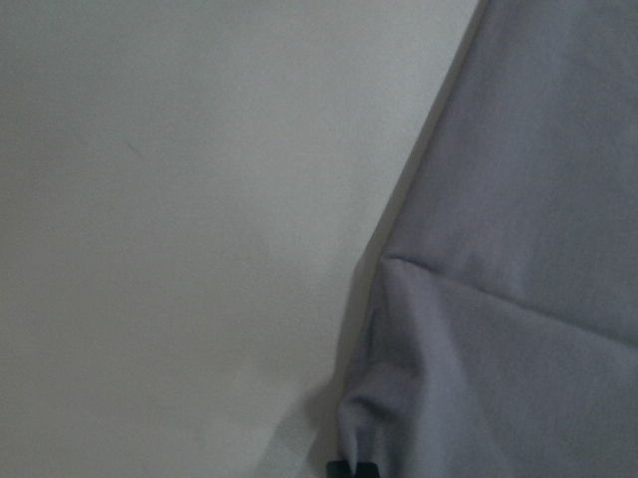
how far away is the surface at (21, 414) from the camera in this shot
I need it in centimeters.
About 16.2 cm
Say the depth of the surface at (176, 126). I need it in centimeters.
About 17.8 cm
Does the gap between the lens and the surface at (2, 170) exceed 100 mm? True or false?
True
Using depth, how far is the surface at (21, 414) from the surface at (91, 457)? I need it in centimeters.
About 2.8 cm
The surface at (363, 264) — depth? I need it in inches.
About 7.3 in
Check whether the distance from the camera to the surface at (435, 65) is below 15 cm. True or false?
False
